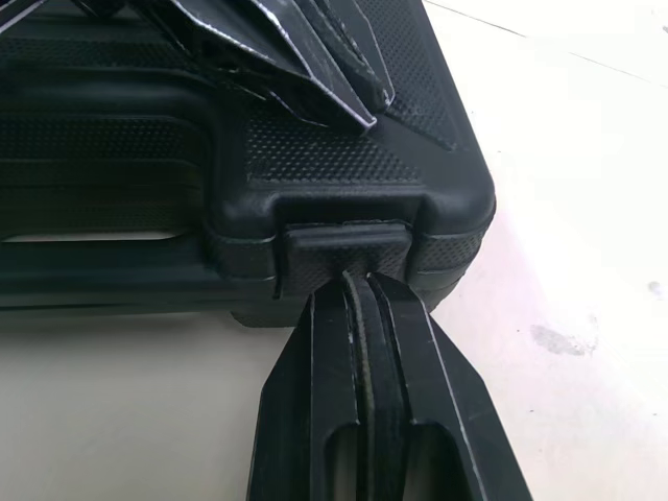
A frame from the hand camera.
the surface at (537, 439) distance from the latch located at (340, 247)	8.3 cm
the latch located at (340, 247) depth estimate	8.6 cm
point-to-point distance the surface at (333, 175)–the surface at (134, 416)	8.4 cm
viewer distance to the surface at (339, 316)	7.3 cm
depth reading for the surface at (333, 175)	8.5 cm
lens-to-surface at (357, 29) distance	9.0 cm
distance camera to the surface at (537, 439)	11.5 cm
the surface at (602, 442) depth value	11.6 cm
